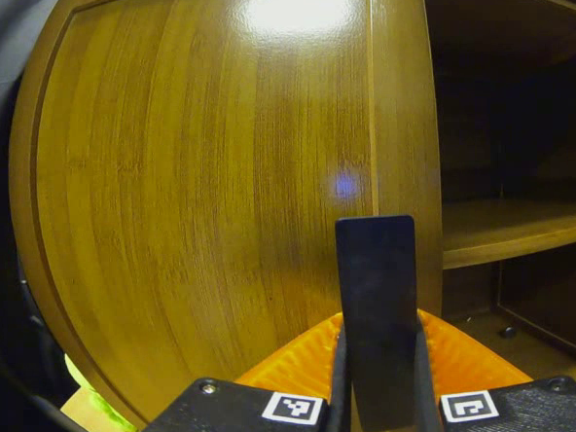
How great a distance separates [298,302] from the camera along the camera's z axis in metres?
0.144

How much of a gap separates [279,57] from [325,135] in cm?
4.9

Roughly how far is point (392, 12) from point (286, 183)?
0.370ft

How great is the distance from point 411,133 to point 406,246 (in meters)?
0.062

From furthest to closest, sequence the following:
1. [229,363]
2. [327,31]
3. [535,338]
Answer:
[535,338]
[229,363]
[327,31]

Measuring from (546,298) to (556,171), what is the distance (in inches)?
9.37

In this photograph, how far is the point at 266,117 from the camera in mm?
133

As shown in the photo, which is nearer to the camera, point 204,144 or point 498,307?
point 204,144

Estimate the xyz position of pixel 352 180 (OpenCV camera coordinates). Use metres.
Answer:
(0.028, -0.018, 0.134)

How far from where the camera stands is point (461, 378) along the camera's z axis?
0.250 ft

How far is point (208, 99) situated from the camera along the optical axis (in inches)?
5.27

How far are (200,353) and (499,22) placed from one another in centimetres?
36.8

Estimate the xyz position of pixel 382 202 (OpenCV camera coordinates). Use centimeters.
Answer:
(4.2, -0.6, 13.3)

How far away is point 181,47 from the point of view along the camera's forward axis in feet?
0.429

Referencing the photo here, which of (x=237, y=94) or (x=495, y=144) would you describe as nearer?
(x=237, y=94)

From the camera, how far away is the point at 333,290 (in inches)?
5.59

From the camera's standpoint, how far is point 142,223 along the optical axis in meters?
0.144

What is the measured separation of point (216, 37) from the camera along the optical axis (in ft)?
0.424

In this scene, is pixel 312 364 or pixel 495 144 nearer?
pixel 312 364

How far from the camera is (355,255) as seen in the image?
0.359ft

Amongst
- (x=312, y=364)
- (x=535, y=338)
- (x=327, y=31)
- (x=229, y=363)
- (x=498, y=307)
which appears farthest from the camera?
(x=498, y=307)

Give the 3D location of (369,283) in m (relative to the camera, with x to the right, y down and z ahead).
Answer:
(0.028, 0.029, 0.110)

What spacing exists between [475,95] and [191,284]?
50.8 cm
